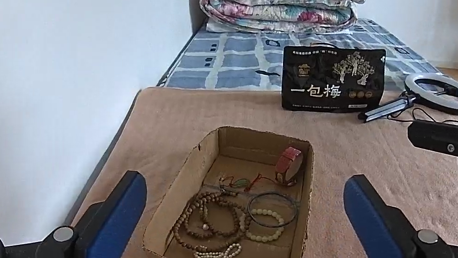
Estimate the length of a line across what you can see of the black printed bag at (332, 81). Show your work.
True size ~ 15.0 cm
Edges: (331, 112), (335, 46)
Size in the image = sqrt((335 - 331)**2 + (112 - 46)**2) = 66 px
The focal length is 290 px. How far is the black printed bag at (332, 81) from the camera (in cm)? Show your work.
Depth = focal length * true size / size in the image = 290 * 15.0 / 66 = 65.9 cm
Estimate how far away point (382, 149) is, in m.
0.52
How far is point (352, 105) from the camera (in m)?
0.63
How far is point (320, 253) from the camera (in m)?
0.33
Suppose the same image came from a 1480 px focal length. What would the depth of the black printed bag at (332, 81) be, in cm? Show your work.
Depth = focal length * true size / size in the image = 1480 * 15.0 / 66 = 336.4 cm
